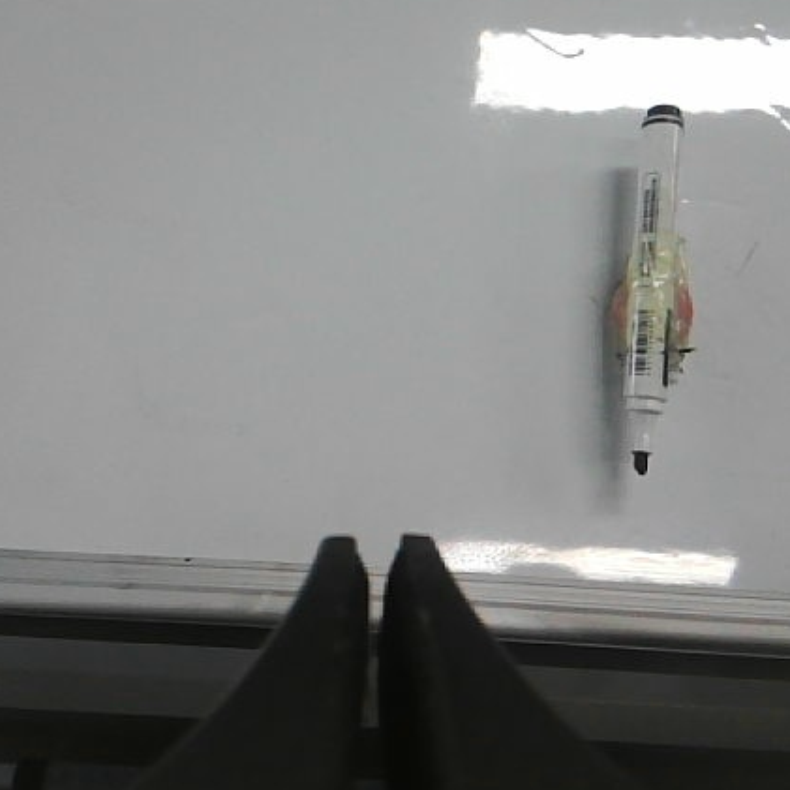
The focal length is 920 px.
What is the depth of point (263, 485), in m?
0.328
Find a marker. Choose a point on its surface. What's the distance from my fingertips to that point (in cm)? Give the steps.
Where the fingertips would meet: pixel (376, 602), depth ~ 11.6 cm
Marker: pixel (655, 301), depth ~ 32.6 cm
Forward = object depth - fingertip depth = 32.6 - 11.6 = 21.0 cm
Right of the fingertips ~ 9.7 cm
Down from the fingertips ~ -4.7 cm
Total distance = sqrt(forward**2 + right**2 + down**2) = sqrt(21.0**2 + 9.7**2 + (-4.7)**2) = 23.6 cm
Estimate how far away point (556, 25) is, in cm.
38.5
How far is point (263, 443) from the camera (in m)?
0.332
